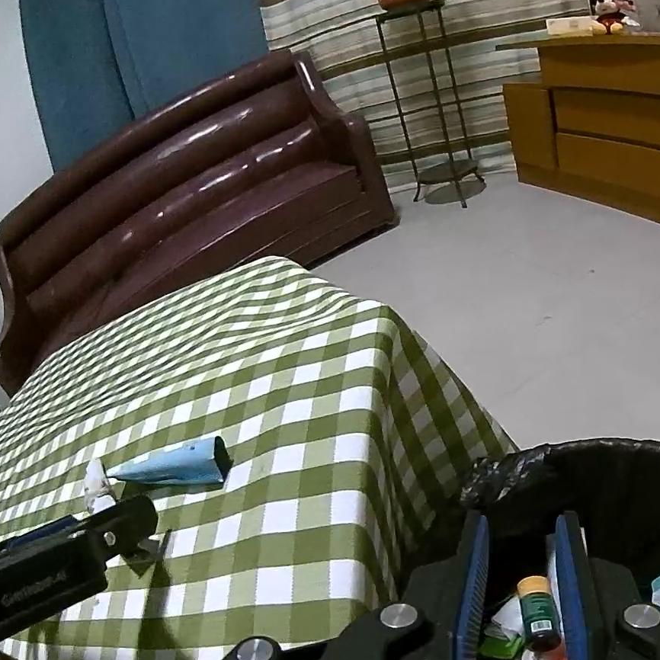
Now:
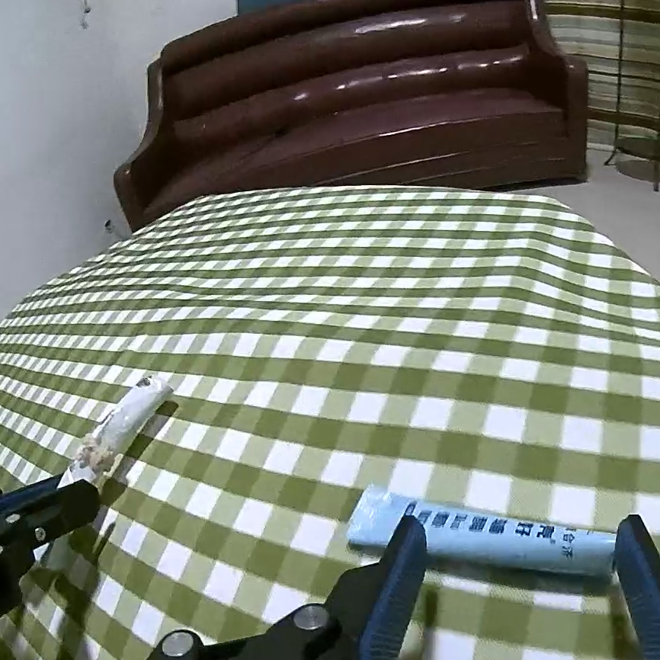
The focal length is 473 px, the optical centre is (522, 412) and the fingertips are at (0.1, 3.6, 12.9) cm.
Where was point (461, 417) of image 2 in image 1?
[162, 420]
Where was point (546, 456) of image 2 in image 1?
[200, 423]
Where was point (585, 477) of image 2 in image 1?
[217, 425]
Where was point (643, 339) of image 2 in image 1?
[285, 328]
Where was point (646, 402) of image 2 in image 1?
[258, 365]
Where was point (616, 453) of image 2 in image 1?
[234, 403]
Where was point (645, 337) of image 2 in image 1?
[289, 326]
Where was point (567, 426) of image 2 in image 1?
[211, 400]
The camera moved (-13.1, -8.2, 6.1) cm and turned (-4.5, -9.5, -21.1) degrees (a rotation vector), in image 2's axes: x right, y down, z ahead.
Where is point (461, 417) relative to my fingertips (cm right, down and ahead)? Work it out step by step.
In image 1: (162, 420)
Lens distortion: too large to triangulate
Depth ~ 17.9 cm
Right of the camera = (x - centre x) * depth / focal length = (461 - 522) * 17.9 / 473 = -2.3 cm
Down from the camera = (y - centre y) * depth / focal length = (417 - 412) * 17.9 / 473 = 0.2 cm
From the fingertips = (right, down, depth) - fingertips = (-2.3, 0.2, 17.9) - (0.1, 3.6, 12.9) = (-2.4, -3.4, 5.0) cm
Between the fingers? no
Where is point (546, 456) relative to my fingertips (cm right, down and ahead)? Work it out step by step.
In image 1: (200, 423)
Lens distortion: too large to triangulate
Depth ~ 16.6 cm
Right of the camera = (x - centre x) * depth / focal length = (546 - 522) * 16.6 / 473 = 0.8 cm
Down from the camera = (y - centre y) * depth / focal length = (456 - 412) * 16.6 / 473 = 1.5 cm
From the fingertips = (right, down, depth) - fingertips = (0.8, 1.5, 16.6) - (0.1, 3.6, 12.9) = (0.7, -2.1, 3.7) cm
Between the fingers? no
